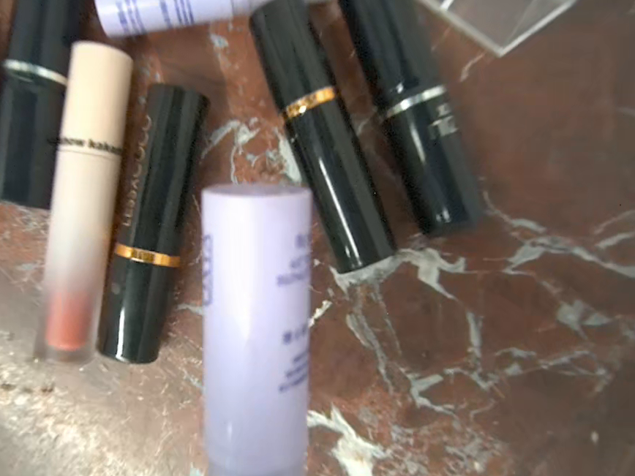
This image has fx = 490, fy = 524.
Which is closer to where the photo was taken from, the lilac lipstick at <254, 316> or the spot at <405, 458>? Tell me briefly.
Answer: The lilac lipstick at <254, 316> is the nearer one.
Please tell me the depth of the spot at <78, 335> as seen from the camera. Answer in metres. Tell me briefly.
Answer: It's 0.146 meters away.
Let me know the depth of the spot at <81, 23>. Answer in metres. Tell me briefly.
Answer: Looks like 0.147 meters.
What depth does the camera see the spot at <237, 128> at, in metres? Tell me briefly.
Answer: It's roughly 0.162 meters from the lens.
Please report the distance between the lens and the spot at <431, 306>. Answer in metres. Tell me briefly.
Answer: The camera is 0.168 meters from the spot at <431, 306>.
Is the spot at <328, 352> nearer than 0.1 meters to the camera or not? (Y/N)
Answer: N
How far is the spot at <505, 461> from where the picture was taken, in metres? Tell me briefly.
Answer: Depth: 0.170 meters.
